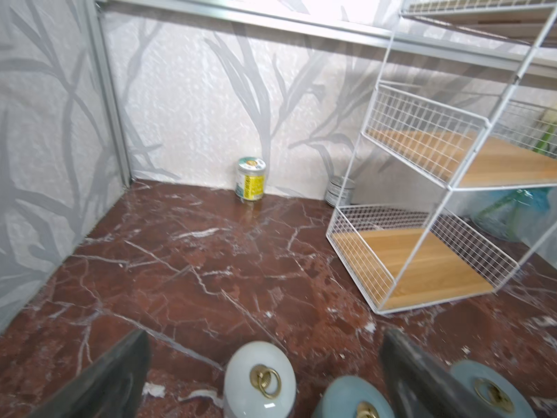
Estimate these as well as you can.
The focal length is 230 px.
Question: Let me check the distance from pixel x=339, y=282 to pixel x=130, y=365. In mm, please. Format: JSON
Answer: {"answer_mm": 438}

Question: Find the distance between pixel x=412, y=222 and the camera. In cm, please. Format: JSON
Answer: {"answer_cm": 69.7}

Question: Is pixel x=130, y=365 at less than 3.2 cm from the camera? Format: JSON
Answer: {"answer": false}

